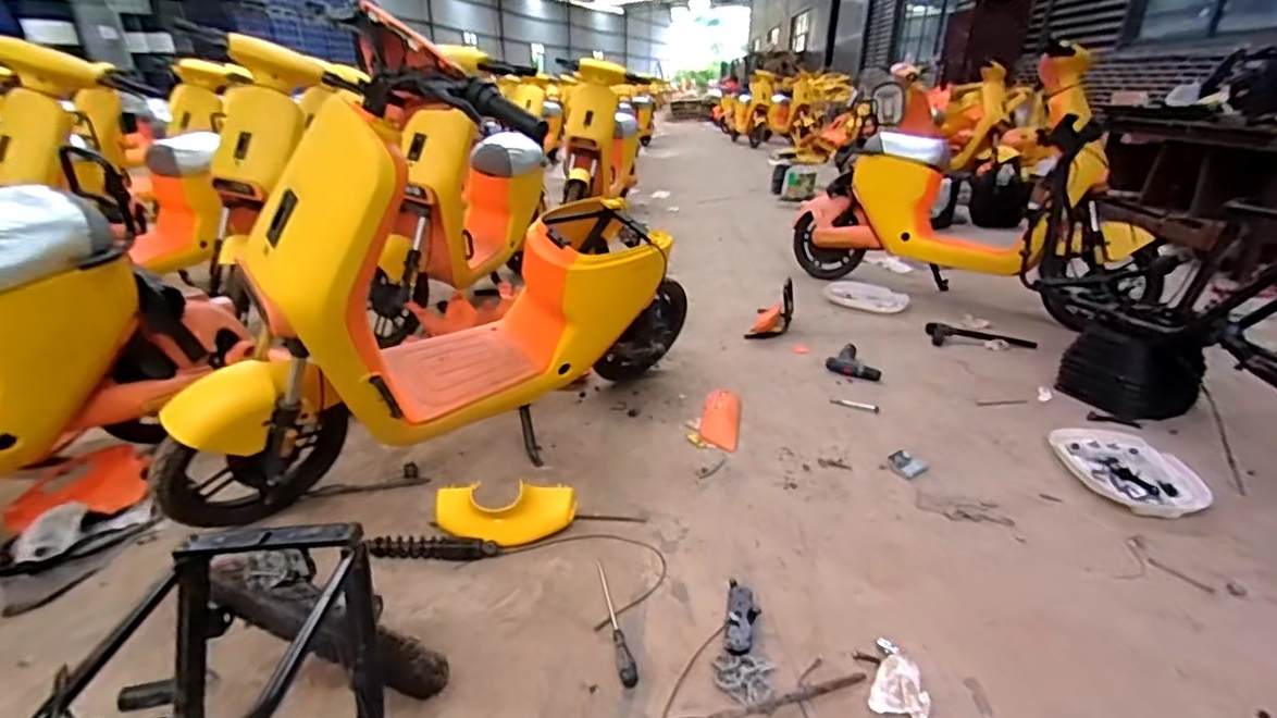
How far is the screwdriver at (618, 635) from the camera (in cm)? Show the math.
Edge pixels: (600, 561), (631, 688)
Actual size parallel to the image plane: about 23.8 cm
Size in the image = sqrt((631 - 600)^2 + (688 - 561)^2) = 131 px
Focal length: about 630 px
Distance from the camera = focal length * actual size / size in the image = 630 * 23.8 / 131 = 114.5 cm
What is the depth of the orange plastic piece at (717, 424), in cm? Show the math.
Edge pixels: (721, 389), (721, 450)
Actual size parallel to the image plane: about 17.8 cm
Size in the image = 450 - 389 = 61 px
Distance from the camera = focal length * actual size / size in the image = 630 * 17.8 / 61 = 183.8 cm
